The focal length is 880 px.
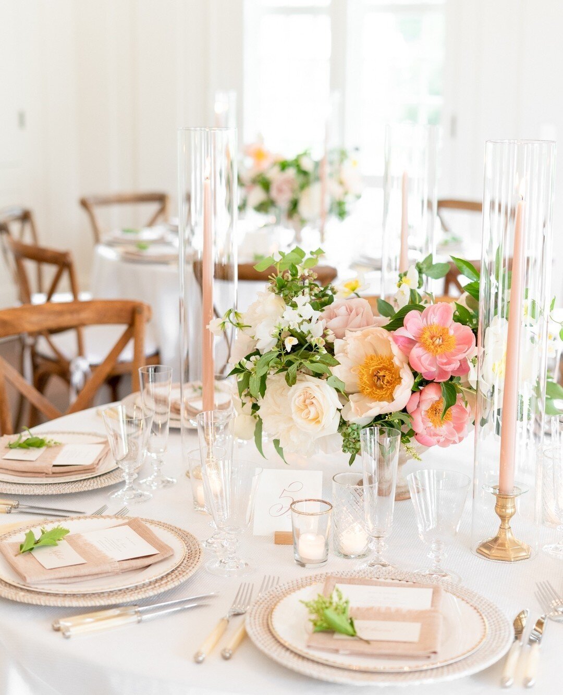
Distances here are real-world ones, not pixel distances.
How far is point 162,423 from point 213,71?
178 inches

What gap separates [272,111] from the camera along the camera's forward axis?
5656mm

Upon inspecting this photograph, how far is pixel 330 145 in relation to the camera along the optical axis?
16.7ft

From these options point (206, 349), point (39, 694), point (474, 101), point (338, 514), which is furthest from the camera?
point (474, 101)

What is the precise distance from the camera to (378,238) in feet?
12.4

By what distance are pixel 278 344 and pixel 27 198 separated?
4.99 m

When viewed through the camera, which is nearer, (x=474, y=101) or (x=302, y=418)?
(x=302, y=418)

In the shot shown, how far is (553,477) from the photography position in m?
1.21

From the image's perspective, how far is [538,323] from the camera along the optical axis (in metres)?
1.19

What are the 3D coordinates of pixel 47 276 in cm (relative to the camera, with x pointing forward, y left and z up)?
(616, 163, 49)

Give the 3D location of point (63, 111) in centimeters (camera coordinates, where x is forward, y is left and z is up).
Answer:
(598, 147, 160)

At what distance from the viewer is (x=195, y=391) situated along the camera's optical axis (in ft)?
5.11

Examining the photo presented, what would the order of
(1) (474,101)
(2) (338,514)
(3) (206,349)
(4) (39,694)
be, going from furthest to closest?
(1) (474,101) > (3) (206,349) > (2) (338,514) > (4) (39,694)

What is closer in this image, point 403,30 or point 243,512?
point 243,512

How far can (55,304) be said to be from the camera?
2.29m

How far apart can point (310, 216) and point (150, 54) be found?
2685 mm

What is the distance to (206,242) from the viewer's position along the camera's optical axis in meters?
1.49

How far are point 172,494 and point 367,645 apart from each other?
58cm

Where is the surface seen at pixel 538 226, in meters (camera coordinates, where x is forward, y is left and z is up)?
(1.15, -0.34, 0.16)

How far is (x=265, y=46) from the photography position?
558 cm

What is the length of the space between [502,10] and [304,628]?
15.3 ft

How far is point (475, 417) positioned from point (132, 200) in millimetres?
4104

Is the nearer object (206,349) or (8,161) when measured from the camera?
(206,349)
